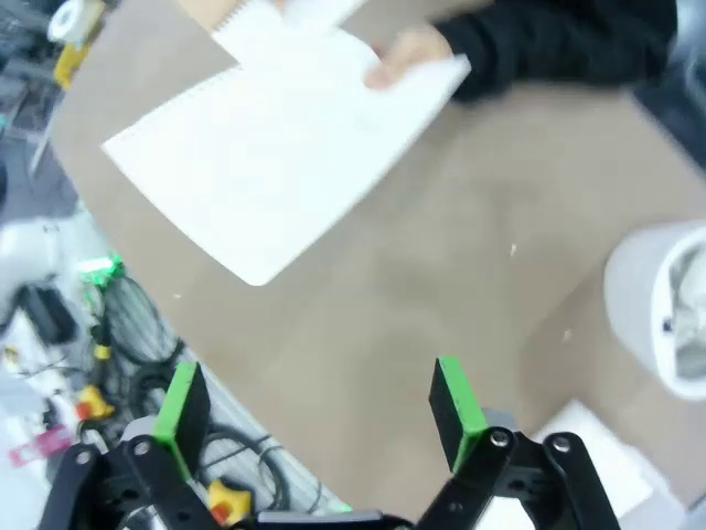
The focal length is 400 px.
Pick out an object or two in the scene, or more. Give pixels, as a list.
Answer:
- blurred paper (277, 166)

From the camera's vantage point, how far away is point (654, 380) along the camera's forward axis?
339 mm

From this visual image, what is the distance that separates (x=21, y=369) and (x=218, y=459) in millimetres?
703

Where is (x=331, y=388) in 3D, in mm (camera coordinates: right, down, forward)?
(-26, 132, 456)

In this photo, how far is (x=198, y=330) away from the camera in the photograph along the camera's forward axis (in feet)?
1.67

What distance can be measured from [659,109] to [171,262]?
3.890 ft

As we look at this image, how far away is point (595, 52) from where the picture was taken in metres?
0.28

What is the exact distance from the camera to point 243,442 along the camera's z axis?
2.227 feet

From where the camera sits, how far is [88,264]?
0.66 m

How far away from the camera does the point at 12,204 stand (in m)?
2.06

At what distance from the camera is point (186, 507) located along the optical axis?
0.07 metres

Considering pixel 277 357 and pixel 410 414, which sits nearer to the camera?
pixel 410 414

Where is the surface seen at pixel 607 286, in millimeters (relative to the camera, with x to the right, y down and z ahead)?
(248, 12, 338)

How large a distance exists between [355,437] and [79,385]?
29.67 inches

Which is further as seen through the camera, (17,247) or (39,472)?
(39,472)

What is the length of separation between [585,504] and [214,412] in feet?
2.43

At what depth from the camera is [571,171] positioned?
1.152ft
